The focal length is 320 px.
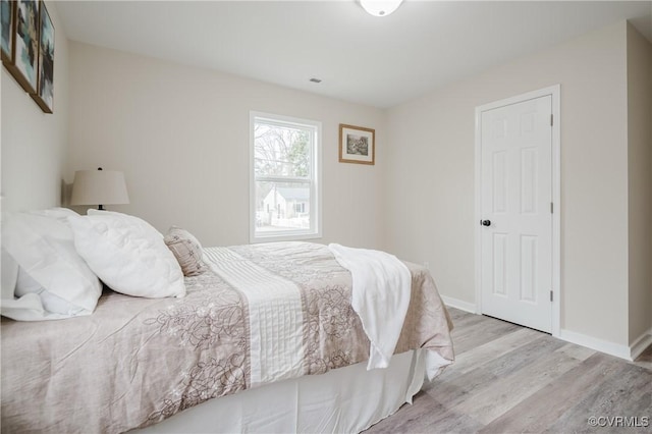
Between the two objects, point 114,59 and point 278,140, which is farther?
point 278,140

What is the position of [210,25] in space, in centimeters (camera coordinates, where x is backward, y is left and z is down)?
(-243, 89, -147)

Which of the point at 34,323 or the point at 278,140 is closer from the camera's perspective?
the point at 34,323

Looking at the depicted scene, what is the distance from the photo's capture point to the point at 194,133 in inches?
124

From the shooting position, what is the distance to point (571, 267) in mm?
2656

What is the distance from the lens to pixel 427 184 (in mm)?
3924

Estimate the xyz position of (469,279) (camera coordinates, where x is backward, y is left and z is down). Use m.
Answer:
(-3.49, -1.58, 0.69)

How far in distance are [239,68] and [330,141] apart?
4.45 ft

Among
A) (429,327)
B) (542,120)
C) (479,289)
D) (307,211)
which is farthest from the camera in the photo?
(307,211)

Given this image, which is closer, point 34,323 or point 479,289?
point 34,323

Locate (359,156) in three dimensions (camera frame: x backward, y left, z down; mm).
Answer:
(-4281, -449, -822)

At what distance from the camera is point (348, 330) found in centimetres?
150

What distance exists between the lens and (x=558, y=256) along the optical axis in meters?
2.72

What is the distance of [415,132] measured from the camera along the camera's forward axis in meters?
4.07

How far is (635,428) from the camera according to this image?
163cm

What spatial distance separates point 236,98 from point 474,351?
3270 mm

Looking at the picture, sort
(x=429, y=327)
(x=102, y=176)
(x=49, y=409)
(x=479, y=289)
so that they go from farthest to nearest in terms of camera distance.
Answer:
(x=479, y=289)
(x=102, y=176)
(x=429, y=327)
(x=49, y=409)

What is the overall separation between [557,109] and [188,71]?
3406mm

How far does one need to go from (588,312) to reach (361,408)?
217cm

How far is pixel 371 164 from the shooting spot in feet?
14.5

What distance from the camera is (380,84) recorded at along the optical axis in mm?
3557

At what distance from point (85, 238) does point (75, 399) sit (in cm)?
54

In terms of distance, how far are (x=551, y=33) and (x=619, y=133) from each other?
952 millimetres
